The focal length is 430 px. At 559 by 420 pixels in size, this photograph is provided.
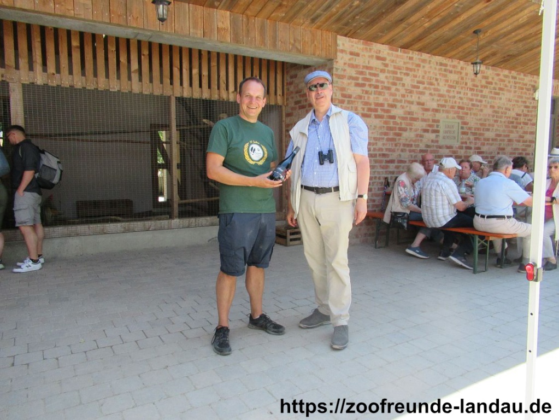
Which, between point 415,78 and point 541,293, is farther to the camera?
point 415,78

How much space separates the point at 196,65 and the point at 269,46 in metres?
1.38

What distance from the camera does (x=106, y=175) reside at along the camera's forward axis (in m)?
6.67

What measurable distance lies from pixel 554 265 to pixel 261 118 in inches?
194

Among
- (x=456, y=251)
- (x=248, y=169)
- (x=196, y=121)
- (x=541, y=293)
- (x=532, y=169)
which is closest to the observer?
(x=248, y=169)

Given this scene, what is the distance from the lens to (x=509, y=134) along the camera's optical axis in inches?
349

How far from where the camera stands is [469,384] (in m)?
2.72

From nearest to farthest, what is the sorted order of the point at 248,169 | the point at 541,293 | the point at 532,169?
the point at 248,169, the point at 541,293, the point at 532,169

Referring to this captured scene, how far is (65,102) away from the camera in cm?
600

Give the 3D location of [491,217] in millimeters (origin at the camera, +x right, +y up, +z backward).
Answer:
(2605, -97, -5246)

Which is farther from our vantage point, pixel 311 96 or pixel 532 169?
pixel 532 169

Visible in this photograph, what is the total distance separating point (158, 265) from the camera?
18.4ft

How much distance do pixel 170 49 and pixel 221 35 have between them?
1.32m

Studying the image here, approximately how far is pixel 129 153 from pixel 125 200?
0.91 metres

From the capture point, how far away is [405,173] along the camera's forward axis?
6.37 meters

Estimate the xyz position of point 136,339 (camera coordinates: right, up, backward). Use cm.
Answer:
(-113, -102, -336)

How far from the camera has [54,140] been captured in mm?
6750

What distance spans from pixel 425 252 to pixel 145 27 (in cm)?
489

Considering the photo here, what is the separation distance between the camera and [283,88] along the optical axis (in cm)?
747

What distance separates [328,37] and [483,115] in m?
3.92

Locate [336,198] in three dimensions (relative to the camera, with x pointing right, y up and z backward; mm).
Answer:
(434, 86, -3262)

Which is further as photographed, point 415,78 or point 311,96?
point 415,78

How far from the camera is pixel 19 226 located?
5.23 m
